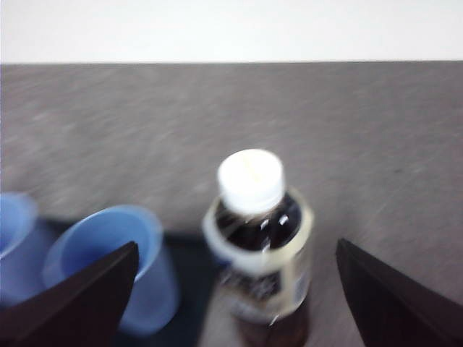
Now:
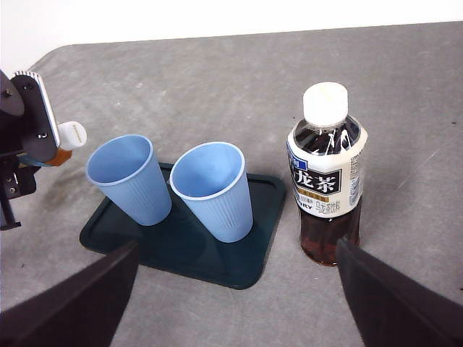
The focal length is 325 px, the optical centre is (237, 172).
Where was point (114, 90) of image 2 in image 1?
[7, 122]
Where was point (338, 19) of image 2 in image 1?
[271, 53]
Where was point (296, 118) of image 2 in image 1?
hidden
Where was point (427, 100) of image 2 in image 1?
[366, 144]
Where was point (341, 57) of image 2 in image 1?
[276, 93]
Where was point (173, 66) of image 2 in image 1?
[84, 96]
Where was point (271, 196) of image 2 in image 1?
[197, 267]
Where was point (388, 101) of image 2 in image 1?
[326, 144]
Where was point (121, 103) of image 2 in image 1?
[12, 140]
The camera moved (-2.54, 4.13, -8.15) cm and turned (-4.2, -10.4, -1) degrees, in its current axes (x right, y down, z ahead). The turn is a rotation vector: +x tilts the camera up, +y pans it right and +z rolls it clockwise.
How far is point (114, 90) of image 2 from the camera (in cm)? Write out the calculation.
Match in image 1: (7, 122)
Lens distortion: small
Without the rotation = (7, 122) rotated by (4.2, 10.4, 1) degrees = (85, 100)
Parallax in x = 85 − 114 = -29 px
Pixels from centre = 85 − 237 = -152 px
Depth = (focal length × move right − pixels from centre × move ahead) / parallax = (325 × (-2.54) − (-152) × (-8.15)) / (-29) = (-825.5 − 1238.8) / (-29) = -2064.3 / (-29) = 71.2 cm
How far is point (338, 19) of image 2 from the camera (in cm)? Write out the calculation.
Match in image 1: (271, 53)
Lens distortion: small
Without the rotation = (271, 53) rotated by (4.2, 10.4, 1) degrees = (337, 21)
Parallax in y = 21 − 19 = 2 px, too small to triangulate
Depth ≈ 66.7 cm
